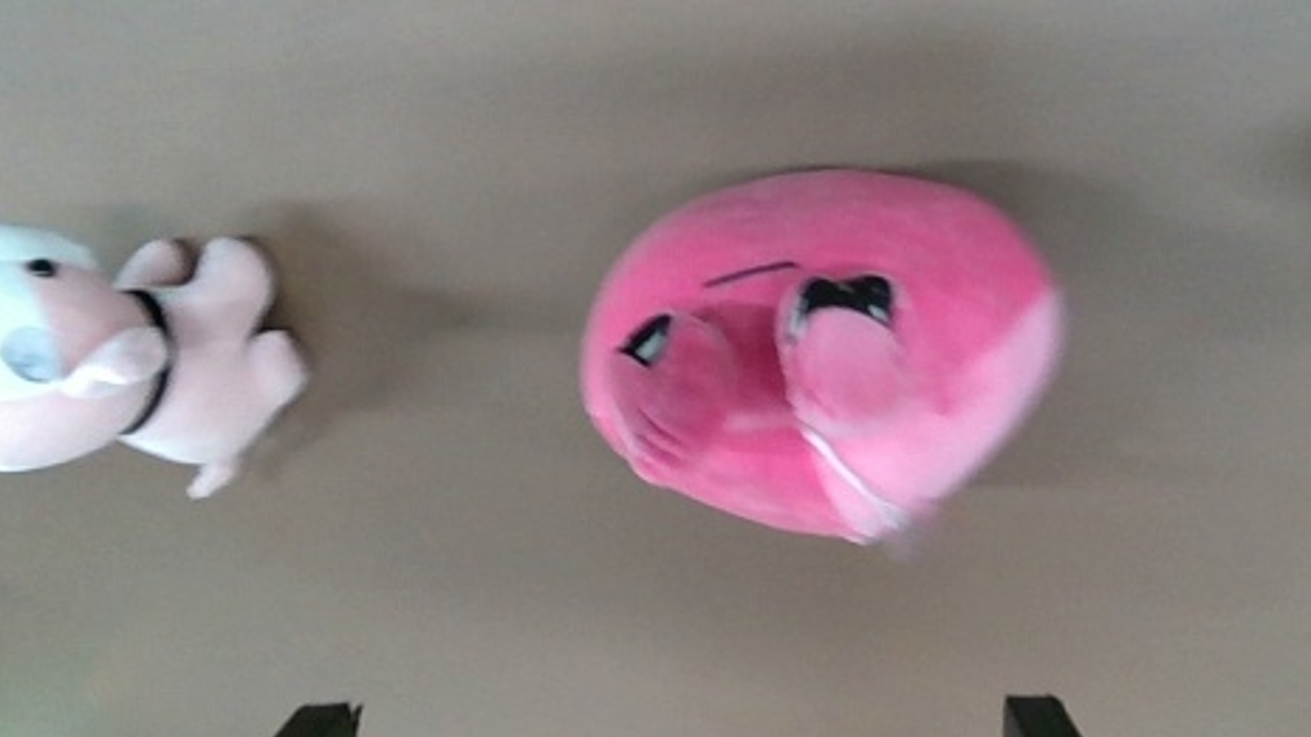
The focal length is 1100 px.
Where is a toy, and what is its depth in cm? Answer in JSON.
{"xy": [24, 360], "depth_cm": 46.0}
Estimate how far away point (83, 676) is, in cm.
74.9
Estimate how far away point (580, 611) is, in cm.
61.1
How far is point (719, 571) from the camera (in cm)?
57.7
